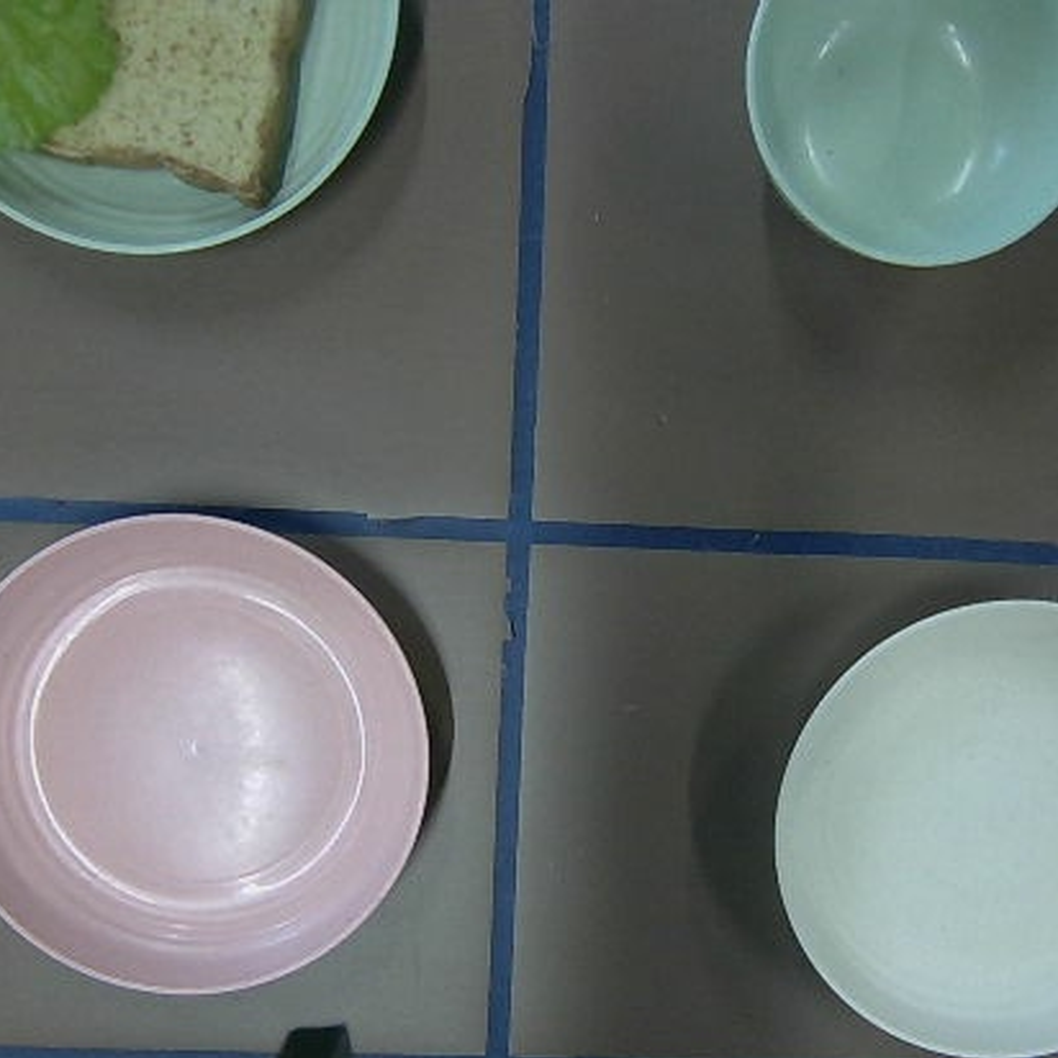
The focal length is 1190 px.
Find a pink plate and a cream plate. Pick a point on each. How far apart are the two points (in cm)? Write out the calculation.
Pink plate: pixel (183, 751), depth ≈ 51.2 cm
Cream plate: pixel (1007, 825), depth ≈ 52.8 cm
Difference in the image plane ≈ 36.1 cm
Depth difference = 52.8 − 51.2 = 1.6 cm
Total distance = √(difference in the image plane² + depth difference²) = √(36.1² + 1.6²) = 36.1 cm
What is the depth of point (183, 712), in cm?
51.0
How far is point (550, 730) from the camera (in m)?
0.520
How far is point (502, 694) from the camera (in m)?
0.518
